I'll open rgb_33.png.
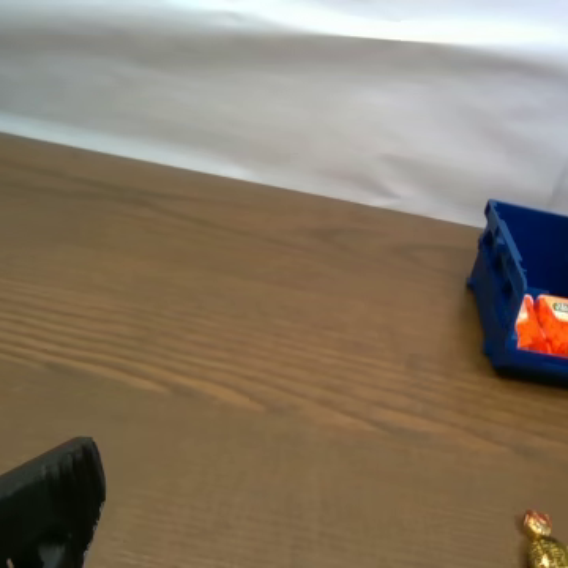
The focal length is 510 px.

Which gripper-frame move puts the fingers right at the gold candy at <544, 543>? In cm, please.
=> The gold candy at <544, 543> is 10.2 cm right, 16.9 cm down and 11.6 cm forward.
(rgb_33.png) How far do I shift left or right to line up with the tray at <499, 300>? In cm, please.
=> Just about 10.6 cm right.
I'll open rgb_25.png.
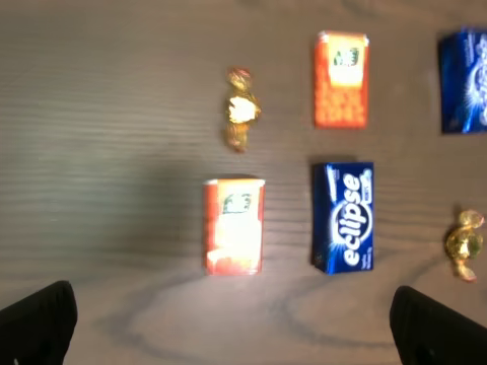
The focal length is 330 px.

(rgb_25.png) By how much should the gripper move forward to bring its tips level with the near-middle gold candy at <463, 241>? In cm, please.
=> It's 16.0 cm.
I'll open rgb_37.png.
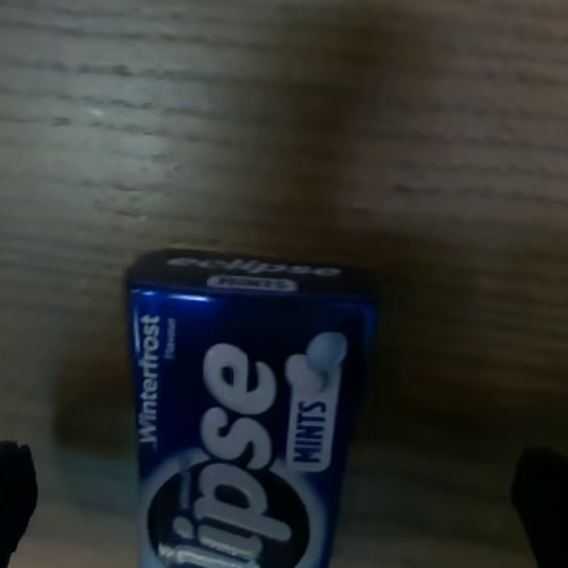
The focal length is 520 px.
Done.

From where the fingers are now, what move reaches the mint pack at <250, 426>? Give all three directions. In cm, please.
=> Shift 0.5 cm left, 1.7 cm up and 1.3 cm back.
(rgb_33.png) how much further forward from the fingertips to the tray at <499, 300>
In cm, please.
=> It's 28.8 cm.
